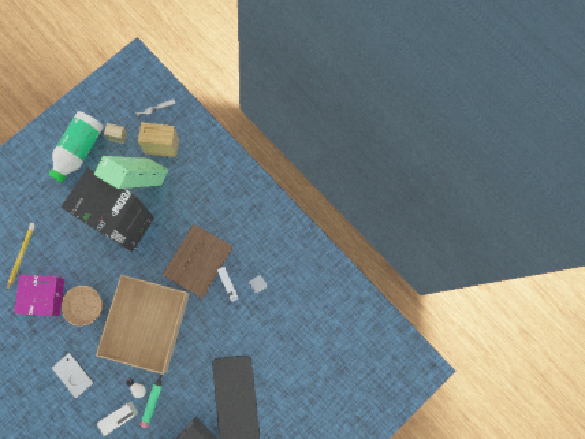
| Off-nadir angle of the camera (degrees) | 13 |
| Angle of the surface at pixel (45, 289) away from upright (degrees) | 90 |
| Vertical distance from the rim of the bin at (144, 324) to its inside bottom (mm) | 51 |
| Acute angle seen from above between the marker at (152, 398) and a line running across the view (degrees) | 74 |
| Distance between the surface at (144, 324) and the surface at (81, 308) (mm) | 126 |
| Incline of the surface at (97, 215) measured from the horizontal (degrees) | 0 |
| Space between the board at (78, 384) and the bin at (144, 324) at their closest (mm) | 45 |
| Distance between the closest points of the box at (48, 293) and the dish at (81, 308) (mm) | 10 |
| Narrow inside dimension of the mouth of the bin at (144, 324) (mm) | 122 |
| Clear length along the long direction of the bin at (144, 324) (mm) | 147 |
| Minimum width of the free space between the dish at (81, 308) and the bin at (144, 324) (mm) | 24 |
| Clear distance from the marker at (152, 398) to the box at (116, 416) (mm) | 11 |
